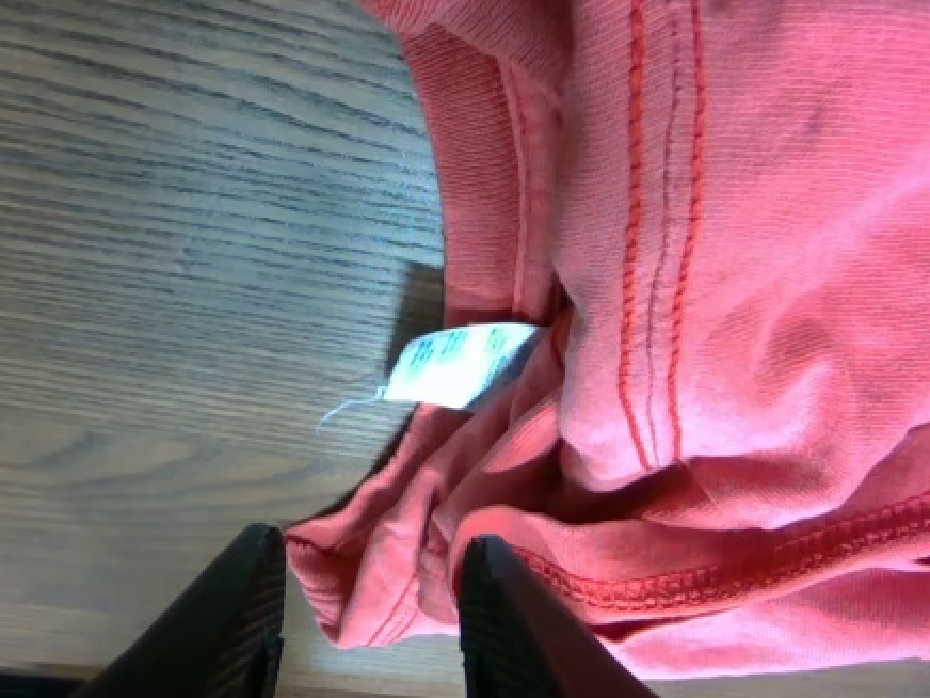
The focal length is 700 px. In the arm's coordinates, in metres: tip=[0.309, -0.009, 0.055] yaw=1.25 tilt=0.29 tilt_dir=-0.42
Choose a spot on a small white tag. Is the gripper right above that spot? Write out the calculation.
Small white tag: pixel (457, 359)
Where the gripper would land: (384, 267)
Offset right in the picture ≈ 0.017 m
Offset up in the picture ≈ -0.022 m
Picture right, in the arm's axes = (cos(yaw), sin(yaw)) = (cos(1.25), sin(1.25)) = (0.315, 0.949)
Picture up, in the arm's axes = (-sin(yaw), cos(yaw)) = (-0.949, 0.315)
Move = offset right × picture right + offset up × picture up = 0.017 × (0.315, 0.949) + (-0.022) × (-0.949, 0.315) = (0.026, 0.009) m
Goal = tip + move = (0.309, -0.009) + (0.026, 0.009) = (0.335, 0.000) m
Length of the move = √(0.026² + 0.009²) = 0.028 m
Lined up (within 0.02 m)? 0.028 ≥ 0.02, so no
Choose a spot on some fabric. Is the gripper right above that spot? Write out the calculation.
Fabric: pixel (743, 107)
Where the gripper would land: (384, 267)
Offset right in the picture ≈ 0.047 m
Offset up in the picture ≈ 0.048 m
Picture right, in the arm's axes = (cos(yaw), sin(yaw)) = (cos(1.25), sin(1.25)) = (0.315, 0.949)
Picture up, in the arm's axes = (-sin(yaw), cos(yaw)) = (-0.949, 0.315)
Move = offset right × picture right + offset up × picture up = 0.047 × (0.315, 0.949) + 0.048 × (-0.949, 0.315) = (-0.031, 0.060) m
Goal = tip + move = (0.309, -0.009) + (-0.031, 0.060) = (0.278, 0.051) m
Length of the move = √((-0.031)² + 0.060²) = 0.068 m
Lined up (within 0.02 m)? 0.068 ≥ 0.02, so no
